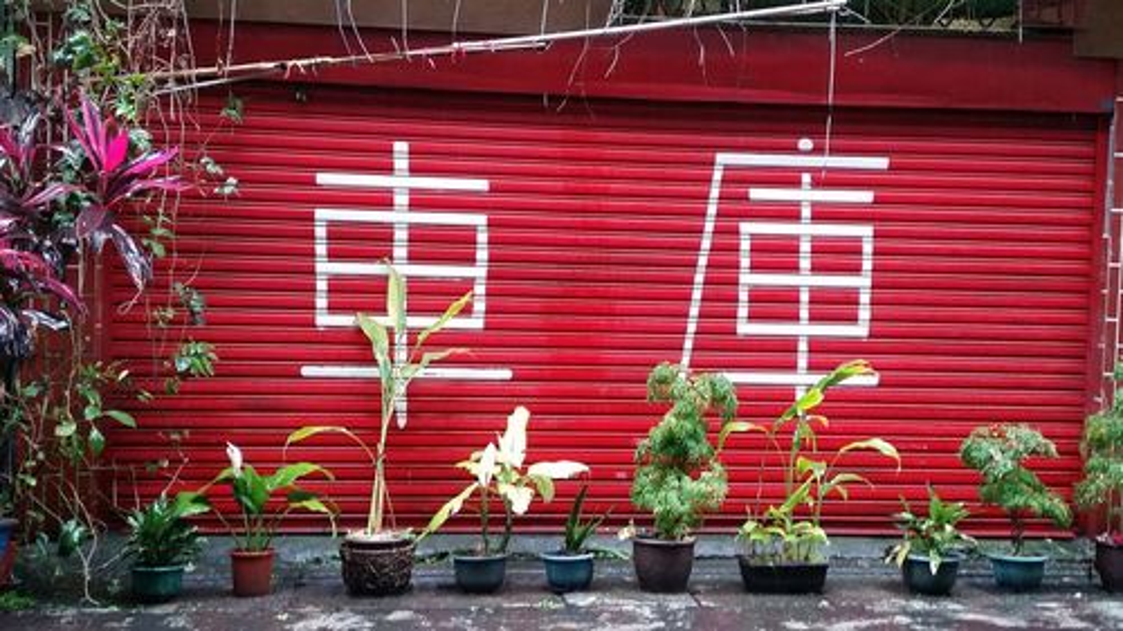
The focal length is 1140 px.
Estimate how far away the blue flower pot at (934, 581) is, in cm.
645.3
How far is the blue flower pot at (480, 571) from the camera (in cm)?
632.8
